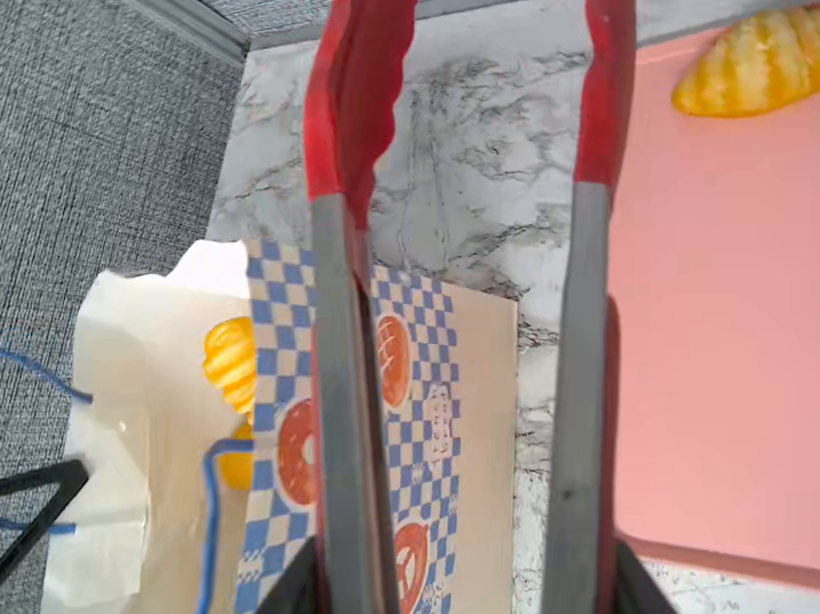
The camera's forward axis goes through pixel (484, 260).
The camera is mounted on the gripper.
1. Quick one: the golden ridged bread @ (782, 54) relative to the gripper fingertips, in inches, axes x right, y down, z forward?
(8.6, -7.1, 11.5)
